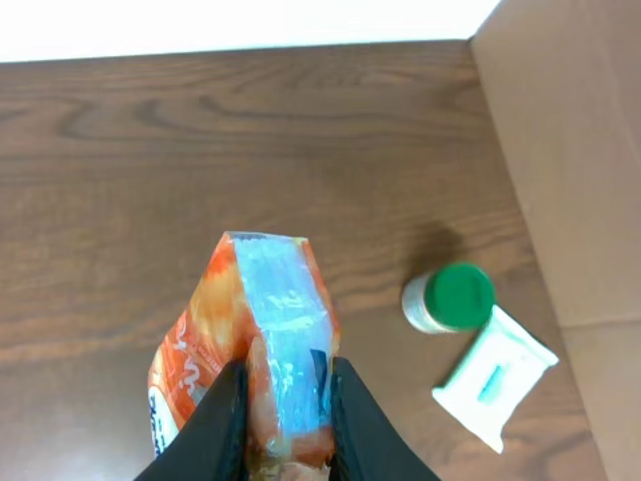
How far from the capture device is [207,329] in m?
0.11

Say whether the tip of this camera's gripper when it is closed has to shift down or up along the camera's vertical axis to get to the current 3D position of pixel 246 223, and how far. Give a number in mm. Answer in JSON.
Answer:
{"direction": "up", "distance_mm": 54}

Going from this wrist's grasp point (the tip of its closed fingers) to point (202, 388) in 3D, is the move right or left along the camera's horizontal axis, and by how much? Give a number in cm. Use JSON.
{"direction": "left", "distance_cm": 2.2}

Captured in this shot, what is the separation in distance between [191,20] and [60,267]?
0.32 m

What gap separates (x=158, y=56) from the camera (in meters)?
0.53

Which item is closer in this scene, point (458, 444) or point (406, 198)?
point (458, 444)

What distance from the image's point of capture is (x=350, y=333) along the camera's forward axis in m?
0.49

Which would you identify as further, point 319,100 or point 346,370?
point 319,100

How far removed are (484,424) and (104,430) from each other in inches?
15.63

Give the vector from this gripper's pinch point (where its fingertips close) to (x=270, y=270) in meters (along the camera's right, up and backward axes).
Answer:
(-0.002, 0.028, -0.001)

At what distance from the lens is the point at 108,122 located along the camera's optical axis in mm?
490

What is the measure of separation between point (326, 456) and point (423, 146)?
53.9cm

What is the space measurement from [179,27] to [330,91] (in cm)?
20.1

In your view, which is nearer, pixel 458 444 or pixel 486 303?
pixel 486 303

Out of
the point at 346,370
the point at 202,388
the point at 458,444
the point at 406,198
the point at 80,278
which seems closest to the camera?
the point at 346,370

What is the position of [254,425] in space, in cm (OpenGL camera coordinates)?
(-1.2, -3.4, -8.0)

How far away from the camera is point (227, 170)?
0.51 metres

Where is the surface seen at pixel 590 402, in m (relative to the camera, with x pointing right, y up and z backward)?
(0.310, -0.187, -0.528)

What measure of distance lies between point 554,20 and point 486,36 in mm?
121

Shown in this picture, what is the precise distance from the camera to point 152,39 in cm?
50.5

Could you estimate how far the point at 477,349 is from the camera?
1.666ft

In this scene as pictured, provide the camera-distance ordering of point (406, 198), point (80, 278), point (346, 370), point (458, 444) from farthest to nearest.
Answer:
point (406, 198)
point (458, 444)
point (80, 278)
point (346, 370)

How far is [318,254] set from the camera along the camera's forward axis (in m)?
0.51

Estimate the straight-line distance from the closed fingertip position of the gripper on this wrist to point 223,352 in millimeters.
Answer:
17

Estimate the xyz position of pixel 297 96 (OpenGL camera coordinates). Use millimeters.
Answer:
(-31, 184, -553)

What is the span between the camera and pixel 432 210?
21.89 inches

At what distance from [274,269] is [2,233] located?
0.47 meters
